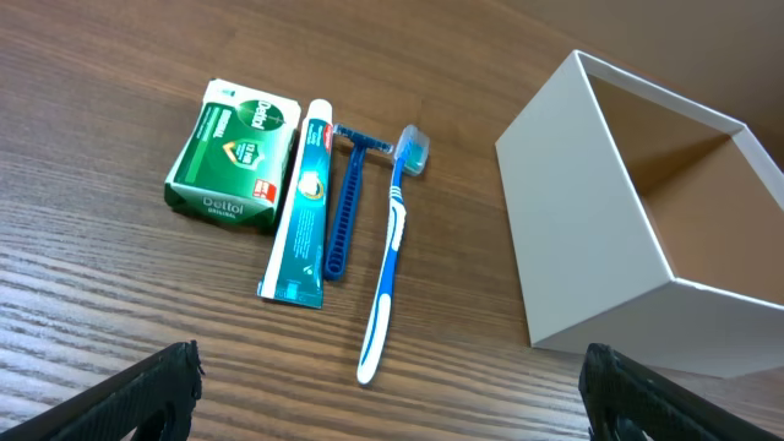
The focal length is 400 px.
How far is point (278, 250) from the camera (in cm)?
21.1
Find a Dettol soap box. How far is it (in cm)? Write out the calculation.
Position in the image: (224, 179)
Endpoints: (186, 142), (284, 169)
Apparent size = sqrt((284 - 186)^2 + (169 - 142)^2) = 102 px
True size ≈ 5.2 cm
Depth = focal length * true size / apparent size = 400 * 5.2 / 102 = 20.4 cm
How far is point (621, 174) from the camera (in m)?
0.216
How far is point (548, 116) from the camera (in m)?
0.291
